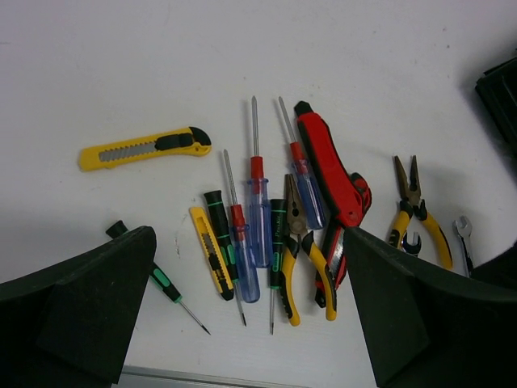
Query: Which way, right or left in the camera's view, would the black-and-green screwdriver at <214, 200> move if kicked on the side turned toward the yellow handle at <430, 222>?
Result: left
Query: Suppose the picture is mirrored top-to-bottom. Is the small yellow cutter at <189, 141> then to the left or right of the yellow handle at <430, 222>?
Result: left
